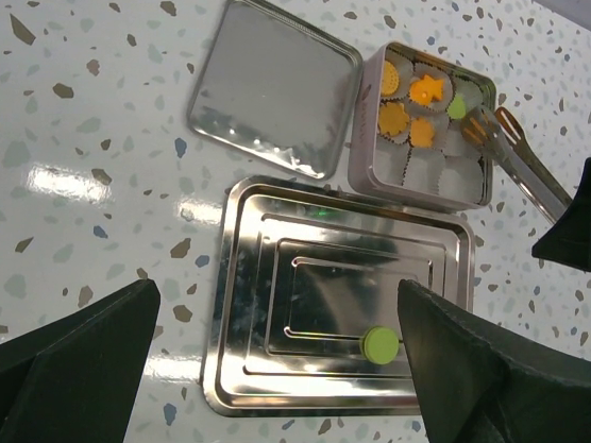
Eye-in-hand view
The distance between the lens and point [343, 421] is 48.1 cm.
The distance between the lens and the tray near [272, 279] is 46.5 cm.
The distance between the lens and point [93, 190] is 40.8 cm.
